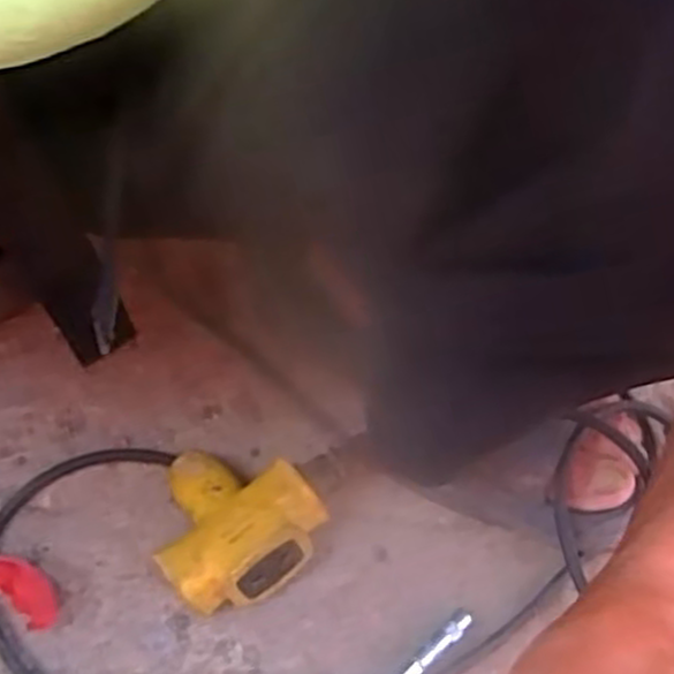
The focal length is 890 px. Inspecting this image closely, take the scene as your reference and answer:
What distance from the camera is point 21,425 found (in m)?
0.55

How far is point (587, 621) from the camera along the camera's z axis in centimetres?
22.0

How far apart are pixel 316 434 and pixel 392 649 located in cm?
13.6

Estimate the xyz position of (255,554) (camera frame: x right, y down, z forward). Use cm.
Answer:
(-3.9, 11.1, 44.9)

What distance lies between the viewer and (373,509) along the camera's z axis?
0.51 metres

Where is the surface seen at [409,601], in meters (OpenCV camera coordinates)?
(0.041, 0.146, 0.475)

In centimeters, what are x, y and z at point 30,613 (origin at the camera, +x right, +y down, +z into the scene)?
(-15.4, 14.5, 47.4)

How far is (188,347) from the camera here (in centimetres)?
57.0

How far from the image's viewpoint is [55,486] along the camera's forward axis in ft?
1.72

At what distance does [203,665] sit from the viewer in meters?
0.46

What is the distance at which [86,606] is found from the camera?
0.48 metres

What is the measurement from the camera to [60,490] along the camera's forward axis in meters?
0.52

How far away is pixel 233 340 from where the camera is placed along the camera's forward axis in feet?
1.88

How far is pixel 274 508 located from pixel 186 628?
8.2 centimetres
